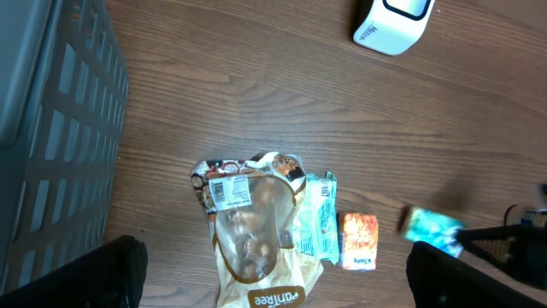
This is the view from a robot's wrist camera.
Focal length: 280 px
Point (524, 139) lies at roughly 52 cm from the camera.
The range from the camera to point (337, 34) is 43 cm.
From the lens, point (78, 38) is about 16 cm away.
